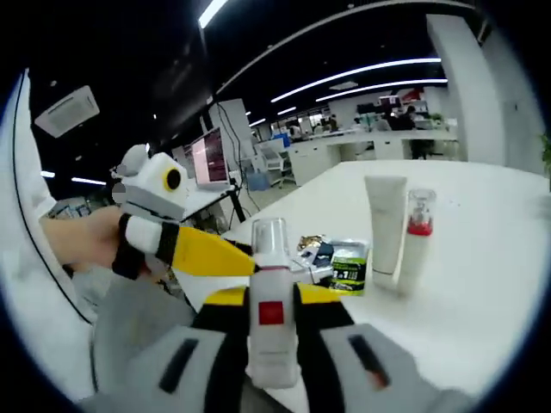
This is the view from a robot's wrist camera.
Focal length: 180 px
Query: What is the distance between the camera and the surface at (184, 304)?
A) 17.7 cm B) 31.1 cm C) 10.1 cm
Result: B) 31.1 cm
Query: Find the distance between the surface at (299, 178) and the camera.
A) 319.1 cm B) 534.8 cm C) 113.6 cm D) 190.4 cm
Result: A) 319.1 cm
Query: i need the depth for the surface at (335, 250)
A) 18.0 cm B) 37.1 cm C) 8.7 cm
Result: B) 37.1 cm
